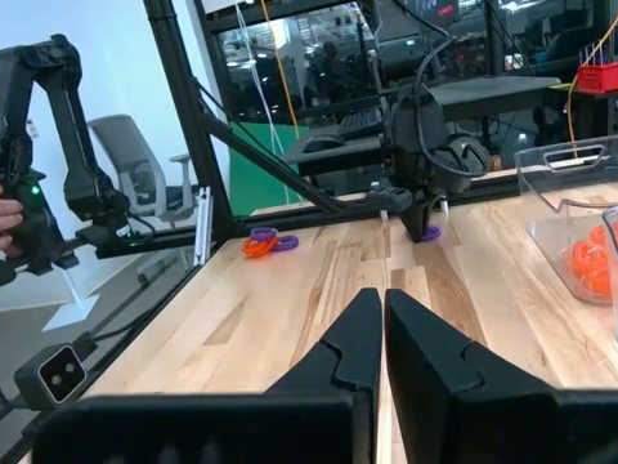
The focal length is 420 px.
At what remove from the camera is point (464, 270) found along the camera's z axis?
1.641 feet

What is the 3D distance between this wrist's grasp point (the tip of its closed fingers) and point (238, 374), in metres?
0.339

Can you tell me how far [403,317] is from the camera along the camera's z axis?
8.6 centimetres

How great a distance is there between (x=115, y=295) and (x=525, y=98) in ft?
8.634

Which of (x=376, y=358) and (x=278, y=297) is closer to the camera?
(x=376, y=358)

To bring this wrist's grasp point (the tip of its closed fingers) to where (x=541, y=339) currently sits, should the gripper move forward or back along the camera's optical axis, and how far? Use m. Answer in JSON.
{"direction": "forward", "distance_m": 0.243}

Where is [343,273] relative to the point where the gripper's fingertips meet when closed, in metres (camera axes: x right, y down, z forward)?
(0.028, 0.038, 0.464)

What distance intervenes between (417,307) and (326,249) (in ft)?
1.893

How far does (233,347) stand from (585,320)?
35.0 cm

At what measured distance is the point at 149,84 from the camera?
10.997ft

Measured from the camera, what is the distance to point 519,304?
40.7 cm

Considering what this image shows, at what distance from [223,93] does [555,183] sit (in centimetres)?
337.8

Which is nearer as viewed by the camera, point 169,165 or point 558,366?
point 558,366

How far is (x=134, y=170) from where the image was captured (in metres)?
2.768

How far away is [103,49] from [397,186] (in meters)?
3.193

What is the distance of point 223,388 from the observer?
15.63 inches

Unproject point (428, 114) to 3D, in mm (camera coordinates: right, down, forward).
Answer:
(140, -139, 483)

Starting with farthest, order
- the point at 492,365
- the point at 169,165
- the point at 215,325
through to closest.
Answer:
the point at 169,165 → the point at 215,325 → the point at 492,365

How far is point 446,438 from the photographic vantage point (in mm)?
61

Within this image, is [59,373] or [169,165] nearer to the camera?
[59,373]

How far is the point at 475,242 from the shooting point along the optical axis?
1.847 ft

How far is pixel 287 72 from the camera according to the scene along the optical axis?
3.506 meters

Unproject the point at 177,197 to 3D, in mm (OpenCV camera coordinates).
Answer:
(-859, -223, 2818)

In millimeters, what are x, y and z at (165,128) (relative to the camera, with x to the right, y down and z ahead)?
(-1146, -832, 3454)

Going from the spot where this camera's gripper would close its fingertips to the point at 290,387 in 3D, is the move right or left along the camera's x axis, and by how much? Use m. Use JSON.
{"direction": "left", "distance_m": 0.022}

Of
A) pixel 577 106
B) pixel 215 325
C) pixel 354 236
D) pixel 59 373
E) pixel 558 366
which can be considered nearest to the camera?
pixel 558 366

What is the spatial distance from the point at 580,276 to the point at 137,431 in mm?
469
